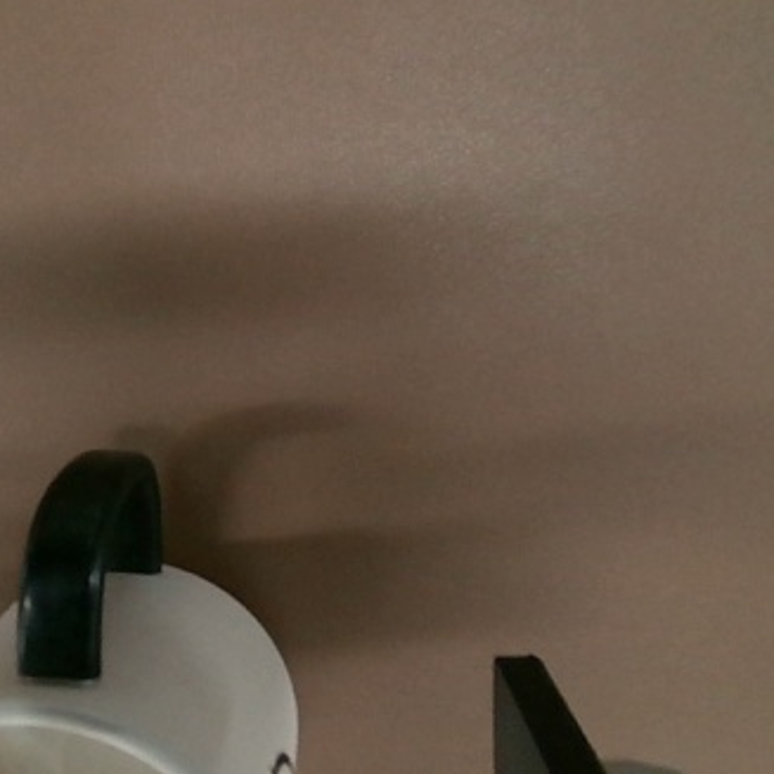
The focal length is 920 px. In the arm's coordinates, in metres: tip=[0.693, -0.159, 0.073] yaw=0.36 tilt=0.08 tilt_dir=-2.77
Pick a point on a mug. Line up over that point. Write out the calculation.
Mug: at (202, 656)
Spot straight below the gripper: (270, 526)
Gap right in the image ~ -0.012 m
Gap up in the image ~ -0.018 m
Image right, in the arm's axes = (cos(yaw), sin(yaw)) = (cos(0.36), sin(0.36)) = (0.936, 0.352)
Image up, in the arm's axes = (-sin(yaw), cos(yaw)) = (-0.352, 0.936)
Move = gap right * image right + gap up * image up = -0.012 * (0.936, 0.352) + (-0.018) * (-0.352, 0.936) = (-0.005, -0.021) m
Target = tip + move = (0.693, -0.159) + (-0.005, -0.021) = (0.688, -0.180) m
Distance to move = sqrt((-0.005)**2 + (-0.021)**2) = 0.022 m
Lined up before the move (within 0.02 m)? 0.022 >= 0.02, so no
